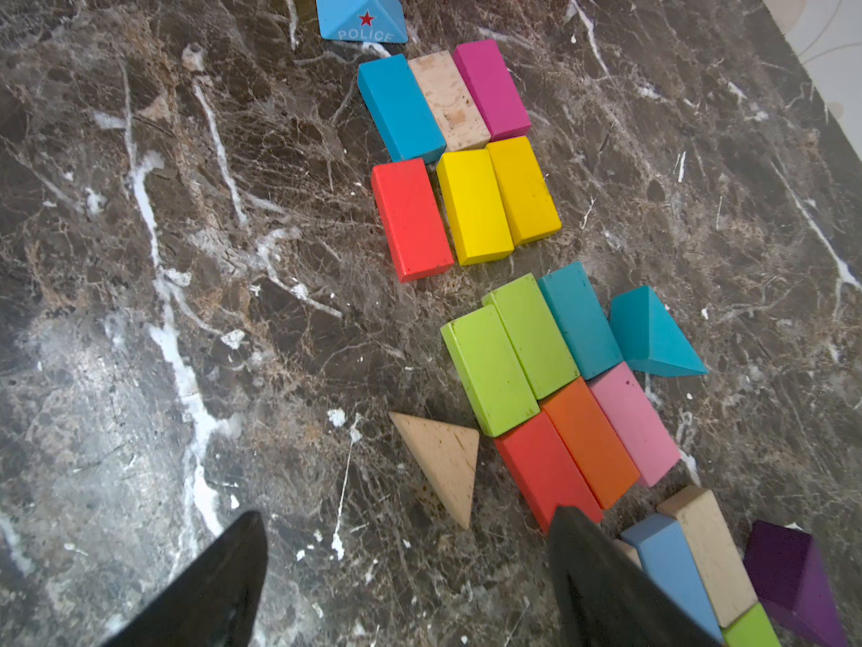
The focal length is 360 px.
1. is the blue brick located at <413, 138> over 3in wide
A) Yes
B) No
B) No
2. Let's figure out how wide the green brick located at <481, 351> is.
A) 1.3in
B) 0.7in
C) 4.6in
D) 2.4in
A) 1.3in
3. If I'm looking through this camera, how far away is the blue brick located at <413, 138>?
A) 5.8in
B) 8.2in
B) 8.2in
